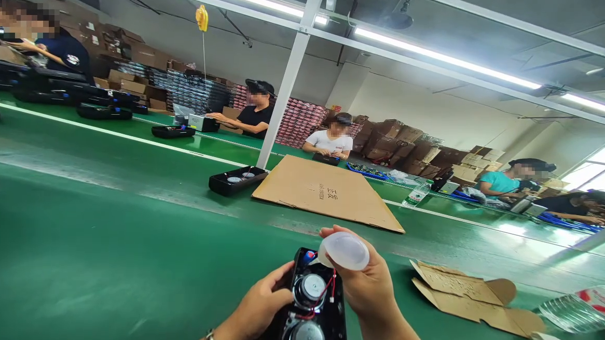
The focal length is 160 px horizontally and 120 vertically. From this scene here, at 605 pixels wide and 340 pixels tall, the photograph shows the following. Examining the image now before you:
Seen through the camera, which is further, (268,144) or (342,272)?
(268,144)

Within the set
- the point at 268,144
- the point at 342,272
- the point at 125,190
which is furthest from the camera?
the point at 268,144

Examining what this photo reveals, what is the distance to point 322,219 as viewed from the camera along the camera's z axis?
60.4 cm

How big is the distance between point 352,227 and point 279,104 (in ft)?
2.32

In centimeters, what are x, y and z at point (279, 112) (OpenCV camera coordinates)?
(-9.6, -32.7, 69.3)

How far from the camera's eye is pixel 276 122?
71.4 cm

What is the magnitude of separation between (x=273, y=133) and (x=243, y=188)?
1.134 feet

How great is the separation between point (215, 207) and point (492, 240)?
132.9 cm

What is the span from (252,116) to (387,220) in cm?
150.2

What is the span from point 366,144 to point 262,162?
503.7 cm

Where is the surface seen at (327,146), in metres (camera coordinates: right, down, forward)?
(0.238, -0.300, 1.526)

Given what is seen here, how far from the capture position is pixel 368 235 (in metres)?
0.60

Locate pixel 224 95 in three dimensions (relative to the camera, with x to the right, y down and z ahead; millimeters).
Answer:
(-1712, -2179, 3587)

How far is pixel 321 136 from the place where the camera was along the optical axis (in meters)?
1.50

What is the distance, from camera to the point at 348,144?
1568 mm

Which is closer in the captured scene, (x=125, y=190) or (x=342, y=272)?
(x=342, y=272)

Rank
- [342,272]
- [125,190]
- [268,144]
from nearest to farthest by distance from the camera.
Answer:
[342,272] < [125,190] < [268,144]

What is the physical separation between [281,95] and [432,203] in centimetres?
171.3

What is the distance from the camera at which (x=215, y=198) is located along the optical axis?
576 millimetres

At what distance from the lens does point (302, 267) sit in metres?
0.36

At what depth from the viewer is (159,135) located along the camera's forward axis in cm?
96.8

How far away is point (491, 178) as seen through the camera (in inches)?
76.83
